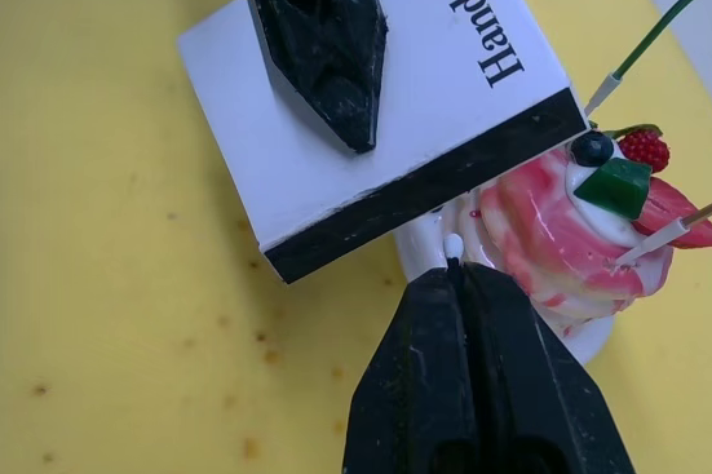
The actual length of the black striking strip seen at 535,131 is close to 8 cm.
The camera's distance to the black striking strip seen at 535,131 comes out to 11 cm.
